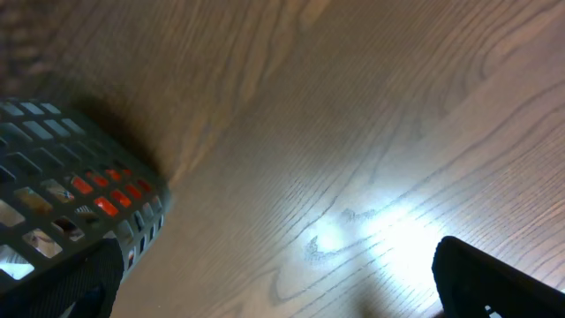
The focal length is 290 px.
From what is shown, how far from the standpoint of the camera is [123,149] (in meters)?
0.367

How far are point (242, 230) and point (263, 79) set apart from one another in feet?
0.665

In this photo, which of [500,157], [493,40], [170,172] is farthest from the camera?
[170,172]

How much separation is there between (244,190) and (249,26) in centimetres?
19.9

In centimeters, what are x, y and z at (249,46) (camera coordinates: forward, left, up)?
(32.8, 3.5, 12.8)

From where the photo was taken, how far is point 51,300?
6.1 centimetres

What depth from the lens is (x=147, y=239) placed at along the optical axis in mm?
317

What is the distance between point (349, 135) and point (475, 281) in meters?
0.272

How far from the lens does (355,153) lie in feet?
1.132

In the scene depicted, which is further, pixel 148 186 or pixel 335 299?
pixel 335 299

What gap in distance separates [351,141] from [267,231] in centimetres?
16.5

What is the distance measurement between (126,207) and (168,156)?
10.1 cm

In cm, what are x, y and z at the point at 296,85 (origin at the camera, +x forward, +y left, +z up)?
(33.3, -1.9, 8.4)

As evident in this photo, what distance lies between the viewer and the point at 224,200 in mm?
385

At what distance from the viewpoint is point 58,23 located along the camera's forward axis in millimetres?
350

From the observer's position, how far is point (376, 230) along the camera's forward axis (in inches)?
14.48

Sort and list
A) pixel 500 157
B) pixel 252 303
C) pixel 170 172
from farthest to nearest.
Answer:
pixel 252 303 → pixel 170 172 → pixel 500 157

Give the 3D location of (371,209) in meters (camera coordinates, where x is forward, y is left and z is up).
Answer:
(0.361, -0.115, -0.066)

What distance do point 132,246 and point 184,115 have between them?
164 millimetres

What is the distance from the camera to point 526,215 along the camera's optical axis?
1.110 ft

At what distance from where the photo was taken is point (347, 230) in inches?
14.68

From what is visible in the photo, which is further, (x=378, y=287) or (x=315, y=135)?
(x=378, y=287)
